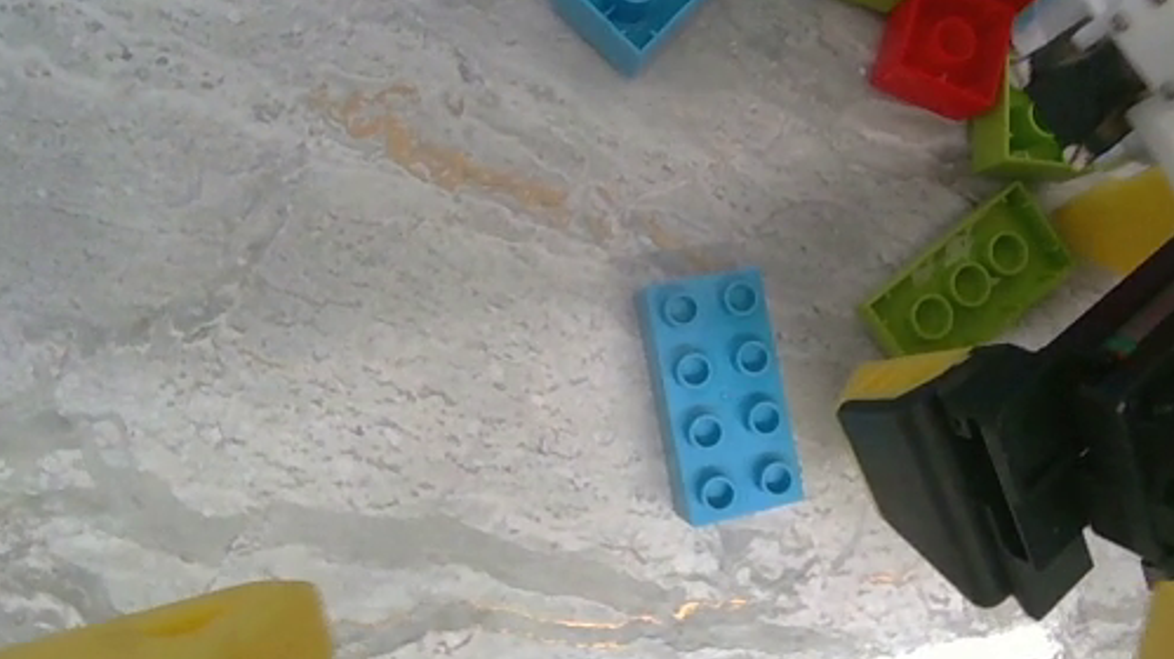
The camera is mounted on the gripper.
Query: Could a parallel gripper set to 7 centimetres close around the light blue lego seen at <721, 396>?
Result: yes
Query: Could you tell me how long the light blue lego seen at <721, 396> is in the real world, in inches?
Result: 2.5
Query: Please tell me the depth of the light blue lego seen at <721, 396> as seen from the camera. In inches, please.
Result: 9.5
